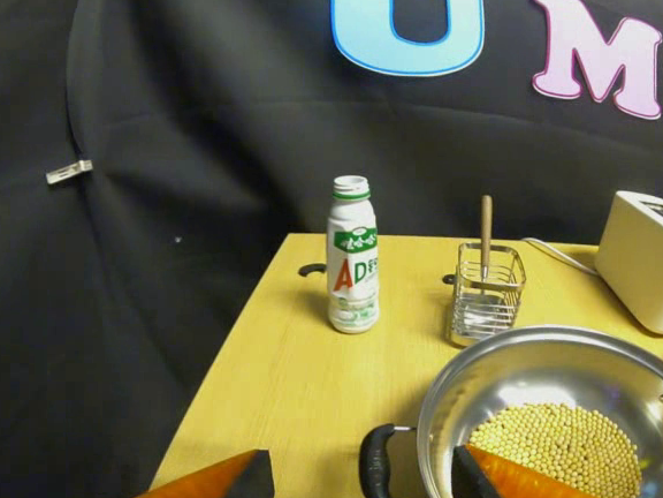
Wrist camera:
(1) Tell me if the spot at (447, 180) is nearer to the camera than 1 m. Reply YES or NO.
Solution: YES
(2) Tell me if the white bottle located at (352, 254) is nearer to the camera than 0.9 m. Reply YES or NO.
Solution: YES
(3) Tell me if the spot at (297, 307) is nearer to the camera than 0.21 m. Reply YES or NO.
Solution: NO
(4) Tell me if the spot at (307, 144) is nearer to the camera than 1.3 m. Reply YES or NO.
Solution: YES
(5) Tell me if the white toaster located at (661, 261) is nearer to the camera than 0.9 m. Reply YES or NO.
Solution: YES
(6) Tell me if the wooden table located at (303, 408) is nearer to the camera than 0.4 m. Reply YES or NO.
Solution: YES
